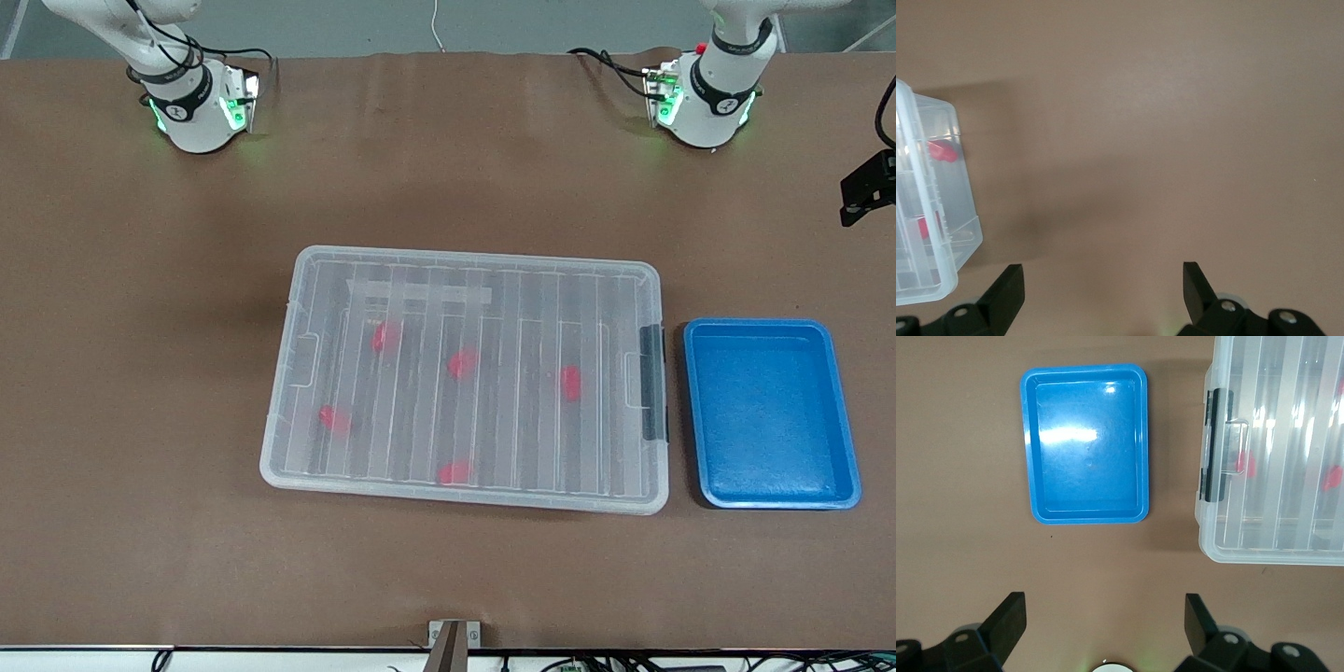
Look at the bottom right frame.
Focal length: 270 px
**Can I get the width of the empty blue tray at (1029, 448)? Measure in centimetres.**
26.6 centimetres.

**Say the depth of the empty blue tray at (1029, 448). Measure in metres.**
0.584 metres.

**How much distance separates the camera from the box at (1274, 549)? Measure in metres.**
0.492 metres.

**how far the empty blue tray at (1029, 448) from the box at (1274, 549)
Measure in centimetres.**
52.8 centimetres.

